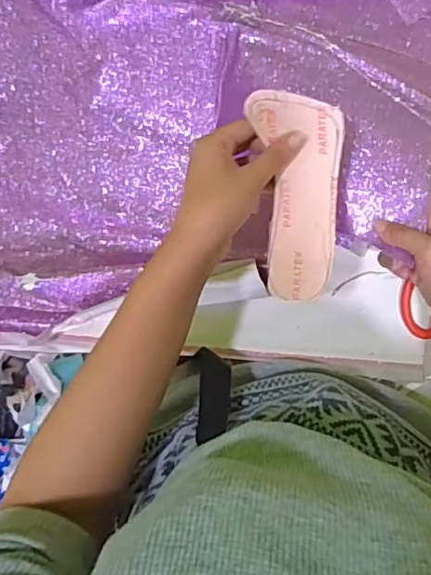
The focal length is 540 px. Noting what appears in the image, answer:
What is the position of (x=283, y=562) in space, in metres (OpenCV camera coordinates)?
(0.031, 0.109, 0.239)

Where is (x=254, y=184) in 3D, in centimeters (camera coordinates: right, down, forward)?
(3.1, -7.6, 37.7)

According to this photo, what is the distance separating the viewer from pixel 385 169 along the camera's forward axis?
1.421 feet

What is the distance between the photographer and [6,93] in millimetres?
527

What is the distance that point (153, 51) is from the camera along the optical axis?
0.496 metres

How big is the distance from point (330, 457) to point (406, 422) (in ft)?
0.539

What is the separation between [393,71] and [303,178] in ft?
0.505

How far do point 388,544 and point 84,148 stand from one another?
0.428 m

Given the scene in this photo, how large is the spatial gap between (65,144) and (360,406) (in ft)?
1.186

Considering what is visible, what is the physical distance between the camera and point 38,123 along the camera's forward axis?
1.745 feet

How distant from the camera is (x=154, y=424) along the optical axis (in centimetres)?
48.7

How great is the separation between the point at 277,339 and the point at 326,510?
0.892 ft

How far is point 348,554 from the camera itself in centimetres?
24.5

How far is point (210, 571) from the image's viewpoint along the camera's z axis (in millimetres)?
236

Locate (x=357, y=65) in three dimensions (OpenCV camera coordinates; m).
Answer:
(0.130, -0.202, 0.447)

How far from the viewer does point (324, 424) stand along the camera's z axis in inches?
15.82

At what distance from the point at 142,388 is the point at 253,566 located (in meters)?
0.173

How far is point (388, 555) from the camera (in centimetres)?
24.2
